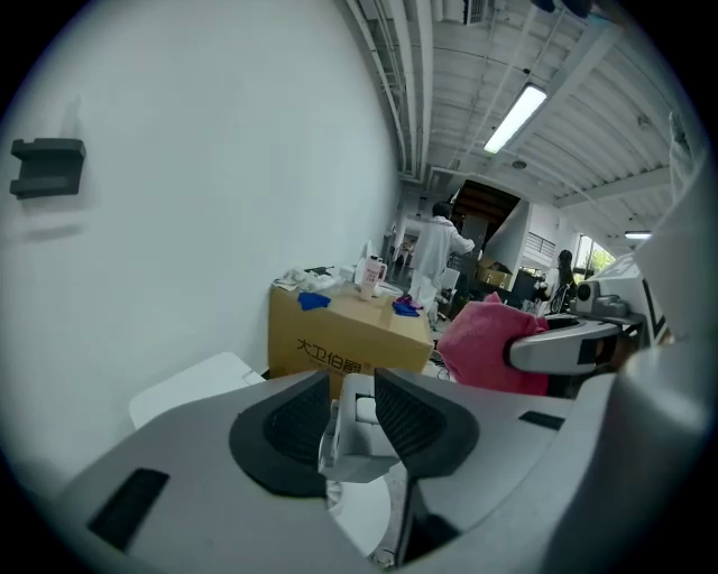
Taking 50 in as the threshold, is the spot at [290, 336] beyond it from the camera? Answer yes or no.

No

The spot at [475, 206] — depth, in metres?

Roughly 3.137 m

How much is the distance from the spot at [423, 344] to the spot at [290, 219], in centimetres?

Roughly 84.3 cm

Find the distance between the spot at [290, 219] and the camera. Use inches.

Roughly 30.9 in

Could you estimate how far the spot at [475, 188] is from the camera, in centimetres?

Roughly 285.1 cm

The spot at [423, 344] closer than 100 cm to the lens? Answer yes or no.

Yes

